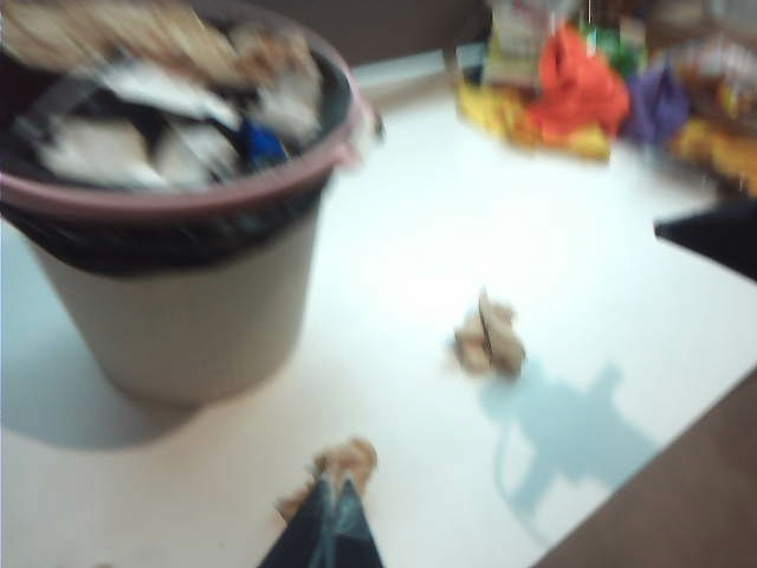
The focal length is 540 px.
How far are you from the trash can seen at (182, 286)? Measure from the fingertips.
26.1 centimetres
